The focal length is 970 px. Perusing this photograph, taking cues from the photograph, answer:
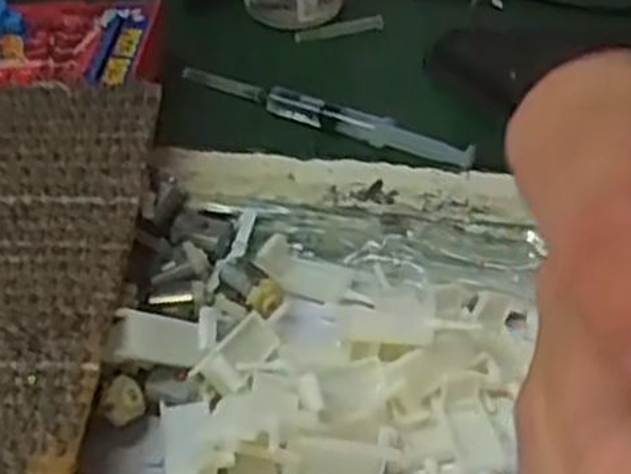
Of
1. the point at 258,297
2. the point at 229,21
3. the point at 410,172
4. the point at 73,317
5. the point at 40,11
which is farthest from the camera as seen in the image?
the point at 229,21

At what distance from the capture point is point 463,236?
439 millimetres

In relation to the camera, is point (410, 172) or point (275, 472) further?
point (410, 172)

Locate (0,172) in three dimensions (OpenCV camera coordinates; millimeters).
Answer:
(-131, -27, 415)

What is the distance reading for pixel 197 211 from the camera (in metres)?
0.459

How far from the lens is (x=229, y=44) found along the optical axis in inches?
23.44

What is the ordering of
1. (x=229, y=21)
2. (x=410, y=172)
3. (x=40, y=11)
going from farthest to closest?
(x=229, y=21) > (x=40, y=11) > (x=410, y=172)

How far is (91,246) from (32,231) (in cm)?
2.6

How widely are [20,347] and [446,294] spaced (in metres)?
0.173

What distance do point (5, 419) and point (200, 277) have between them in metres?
0.122

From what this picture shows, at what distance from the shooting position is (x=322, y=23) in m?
0.592

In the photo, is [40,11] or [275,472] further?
[40,11]

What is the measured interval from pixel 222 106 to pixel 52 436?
0.271 metres

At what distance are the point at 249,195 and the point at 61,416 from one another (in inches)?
6.50

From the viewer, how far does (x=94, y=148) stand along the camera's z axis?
1.383 feet

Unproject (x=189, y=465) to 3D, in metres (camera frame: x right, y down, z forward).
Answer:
(-0.044, 0.079, 0.341)

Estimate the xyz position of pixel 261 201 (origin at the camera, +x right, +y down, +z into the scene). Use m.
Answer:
(-0.025, -0.016, 0.457)

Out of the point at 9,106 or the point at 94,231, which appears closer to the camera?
the point at 94,231

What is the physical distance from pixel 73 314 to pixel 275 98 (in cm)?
21.1

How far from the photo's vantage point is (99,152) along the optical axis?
0.420m

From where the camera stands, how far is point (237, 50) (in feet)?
1.948

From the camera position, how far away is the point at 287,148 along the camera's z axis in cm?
53.1

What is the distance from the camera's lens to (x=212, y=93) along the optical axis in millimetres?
552
